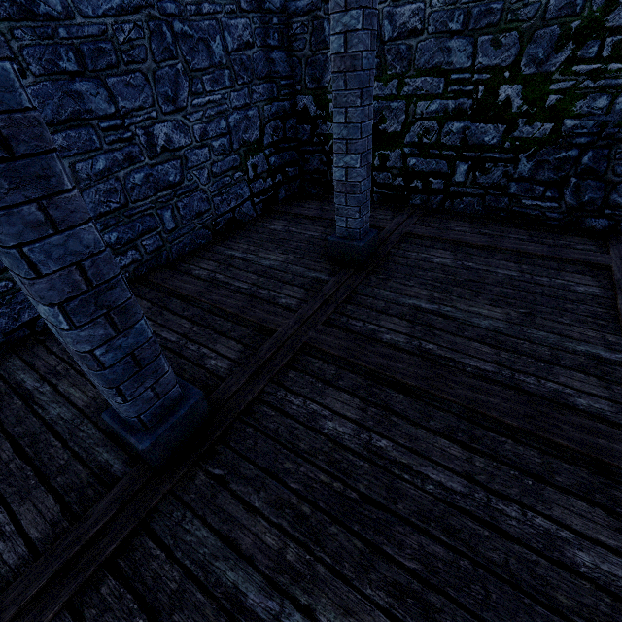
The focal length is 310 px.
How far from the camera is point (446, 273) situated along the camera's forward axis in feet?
13.6

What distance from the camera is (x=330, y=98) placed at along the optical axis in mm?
5891

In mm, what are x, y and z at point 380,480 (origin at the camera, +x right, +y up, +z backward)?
(477, -1163, -2133)

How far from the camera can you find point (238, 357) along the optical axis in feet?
10.4

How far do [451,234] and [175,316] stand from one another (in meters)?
4.25

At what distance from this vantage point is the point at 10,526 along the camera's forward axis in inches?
81.7

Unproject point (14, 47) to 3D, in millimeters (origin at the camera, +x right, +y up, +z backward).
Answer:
(-2851, 2534, -2986)

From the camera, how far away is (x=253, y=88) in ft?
17.8

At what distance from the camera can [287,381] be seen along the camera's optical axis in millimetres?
2887

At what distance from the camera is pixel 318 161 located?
672 centimetres

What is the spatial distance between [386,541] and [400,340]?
1779mm

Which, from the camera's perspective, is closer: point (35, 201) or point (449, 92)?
point (35, 201)

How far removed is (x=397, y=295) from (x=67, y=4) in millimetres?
4688

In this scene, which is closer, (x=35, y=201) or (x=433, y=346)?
(x=35, y=201)

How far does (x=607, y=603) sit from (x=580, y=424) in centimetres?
109

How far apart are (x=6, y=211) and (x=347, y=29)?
3.29 meters

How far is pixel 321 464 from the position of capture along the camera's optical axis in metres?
2.26

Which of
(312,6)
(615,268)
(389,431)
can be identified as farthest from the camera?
(312,6)

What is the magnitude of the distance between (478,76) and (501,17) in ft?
2.09

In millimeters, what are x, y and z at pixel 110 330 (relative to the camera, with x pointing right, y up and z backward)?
(-1118, -111, -1732)

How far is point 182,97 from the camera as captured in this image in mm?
4453

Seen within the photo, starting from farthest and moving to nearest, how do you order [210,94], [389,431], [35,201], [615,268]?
[210,94], [615,268], [389,431], [35,201]
